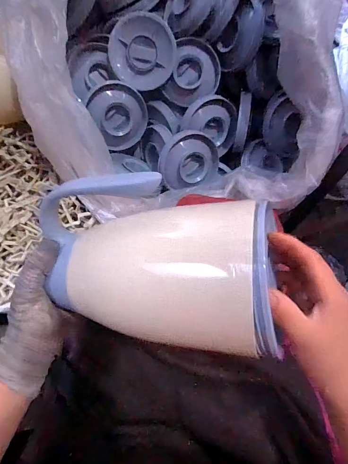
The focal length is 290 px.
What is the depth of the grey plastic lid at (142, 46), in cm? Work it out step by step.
Opposite edges: (142, 11), (142, 91)
Physical size ≈ 16.5 cm
Size in the image = 91 - 11 = 80 px
Depth = focal length * physical size / size in the image = 290 * 16.5 / 80 = 59.8 cm
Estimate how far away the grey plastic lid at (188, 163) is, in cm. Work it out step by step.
Opposite edges: (158, 159), (219, 159)
Physical size ≈ 13.2 cm
Size in the image = 219 - 158 = 61 px
Depth = focal length * physical size / size in the image = 290 * 13.2 / 61 = 62.8 cm
